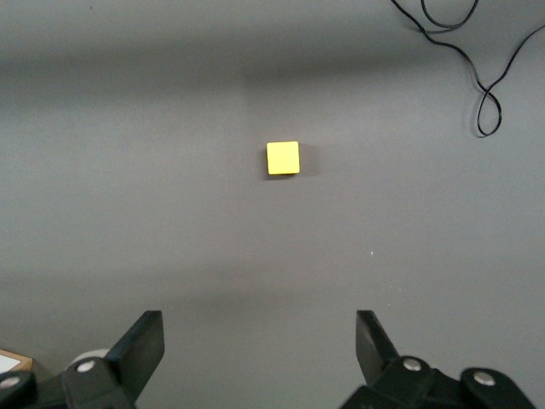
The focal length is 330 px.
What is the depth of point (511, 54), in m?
0.535
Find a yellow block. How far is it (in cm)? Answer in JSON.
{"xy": [283, 157], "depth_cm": 52.7}
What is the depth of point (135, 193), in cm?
60.2
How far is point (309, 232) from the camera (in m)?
0.592
